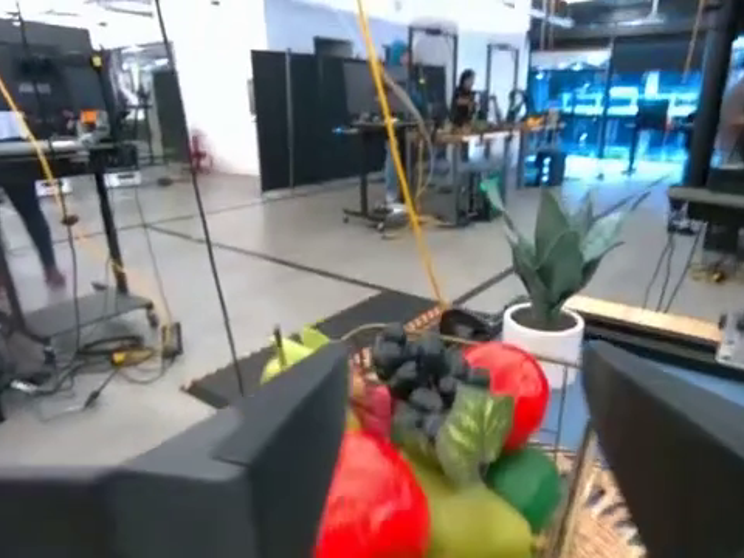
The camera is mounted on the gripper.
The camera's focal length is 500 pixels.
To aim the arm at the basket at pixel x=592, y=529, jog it 13 centimetres right and 26 centimetres down.
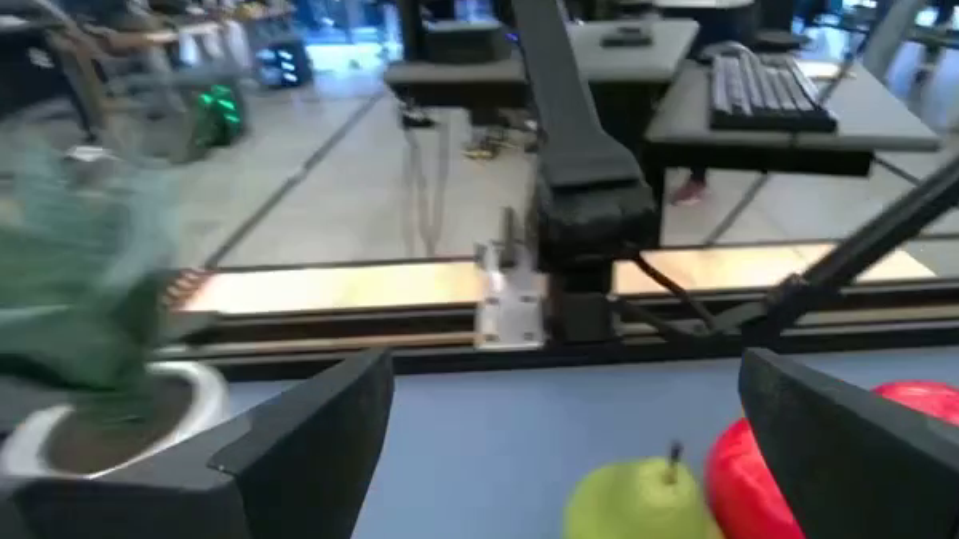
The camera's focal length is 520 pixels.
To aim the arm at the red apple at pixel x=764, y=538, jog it 11 centimetres right and 14 centimetres down.
